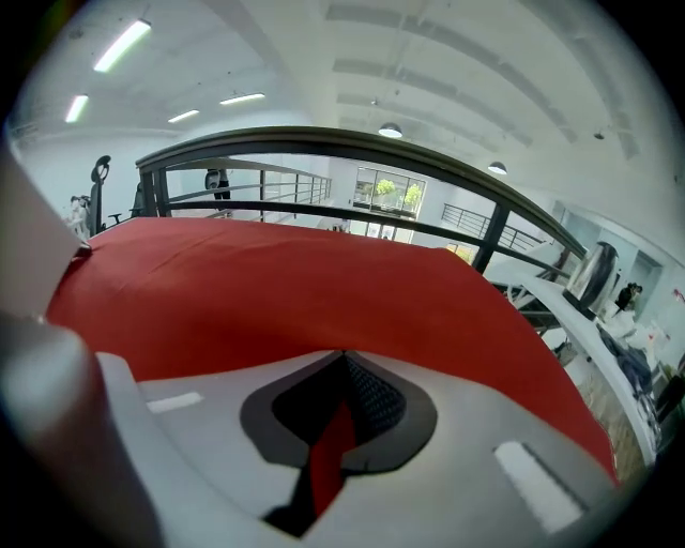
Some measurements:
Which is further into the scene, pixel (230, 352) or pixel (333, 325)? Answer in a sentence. Pixel (333, 325) is further.
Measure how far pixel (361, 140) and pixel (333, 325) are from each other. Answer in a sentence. They're about 458 mm apart.
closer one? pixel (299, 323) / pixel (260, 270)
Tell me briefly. Looks like pixel (299, 323).
